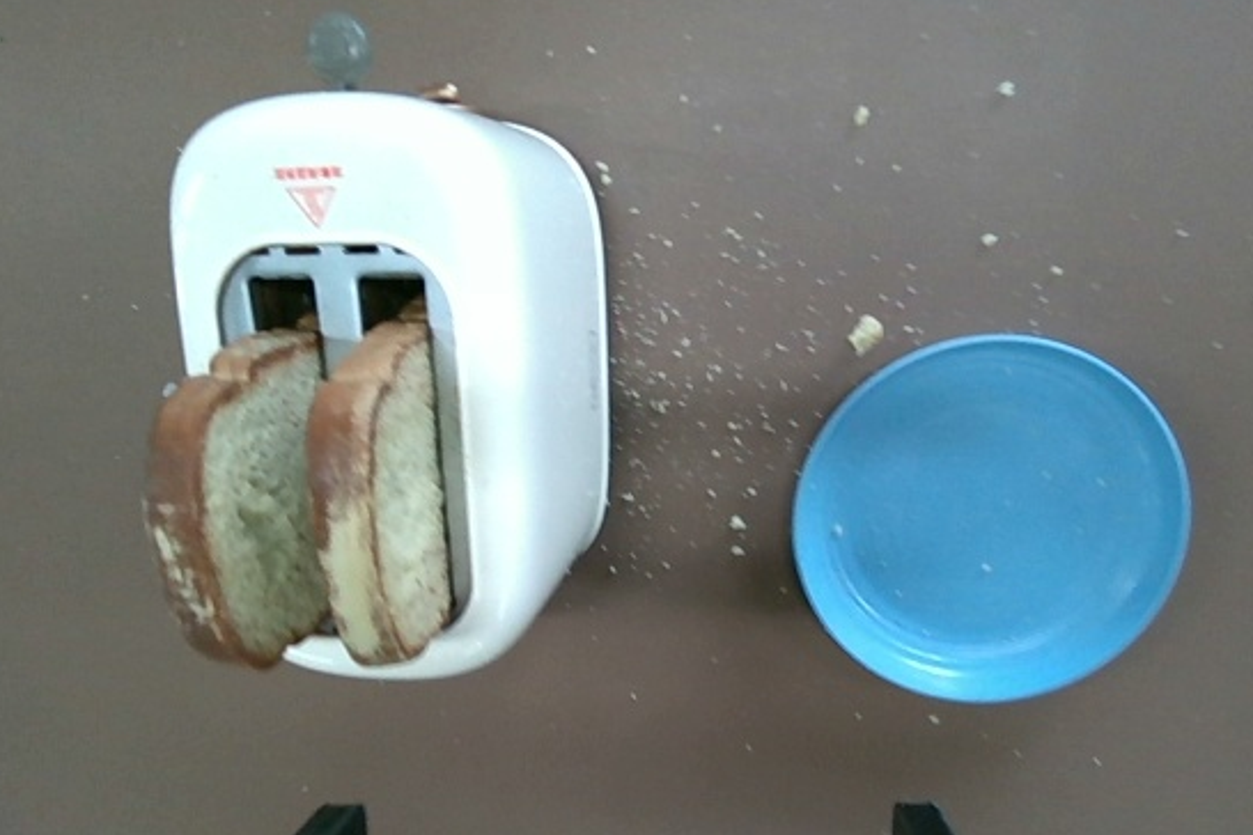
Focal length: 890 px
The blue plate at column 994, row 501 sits 467 millimeters from the camera.
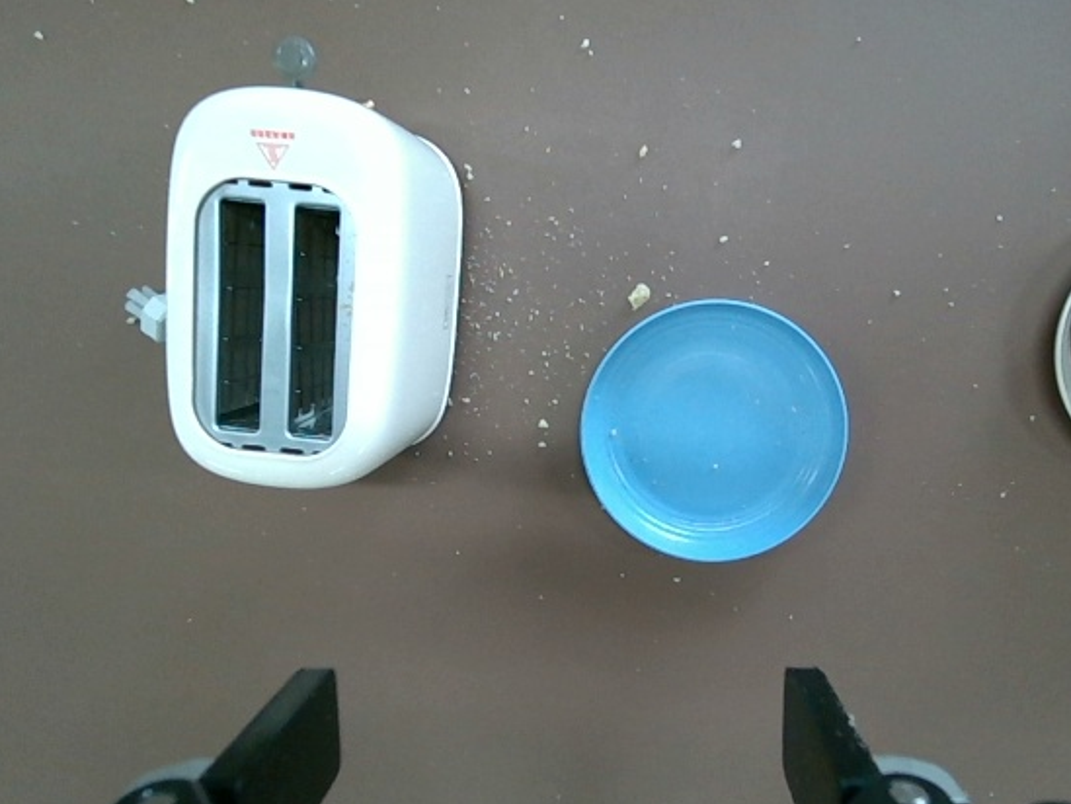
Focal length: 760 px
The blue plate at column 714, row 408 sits 574 millimeters from the camera.
